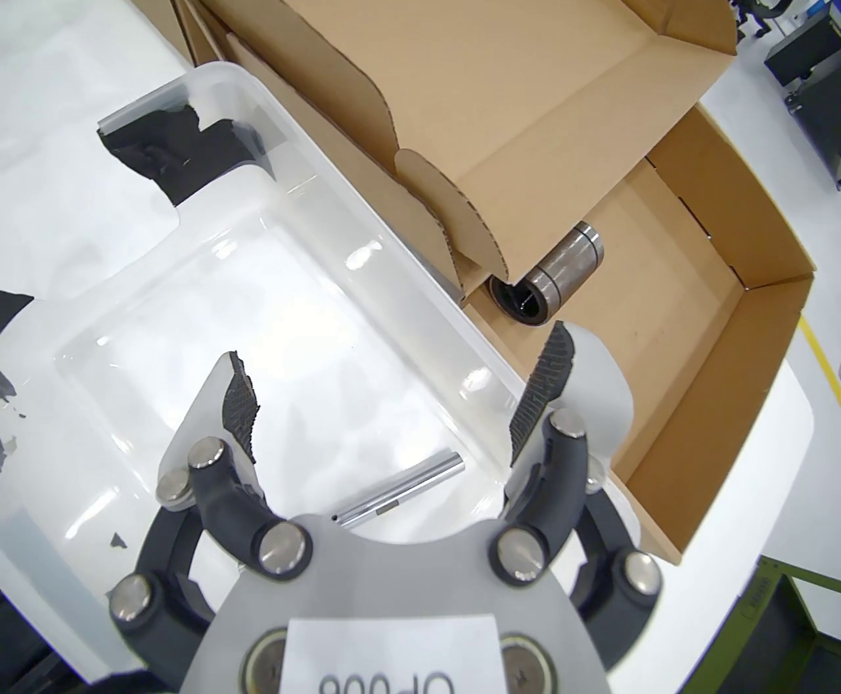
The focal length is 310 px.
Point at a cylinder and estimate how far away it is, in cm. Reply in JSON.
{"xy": [556, 278], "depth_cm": 21.4}
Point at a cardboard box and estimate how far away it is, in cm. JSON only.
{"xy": [509, 114], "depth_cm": 18.9}
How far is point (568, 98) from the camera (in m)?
0.20
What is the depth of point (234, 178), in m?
0.22
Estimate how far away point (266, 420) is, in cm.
20.3
